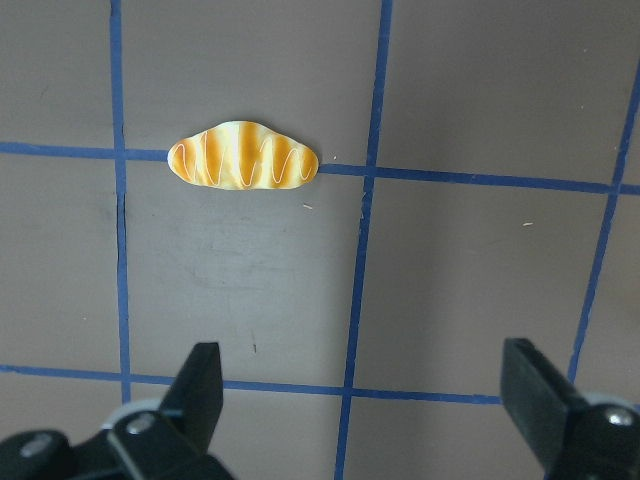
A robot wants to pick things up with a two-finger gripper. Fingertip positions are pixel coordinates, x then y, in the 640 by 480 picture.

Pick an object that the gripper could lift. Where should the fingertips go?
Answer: [[242, 108], [248, 198]]

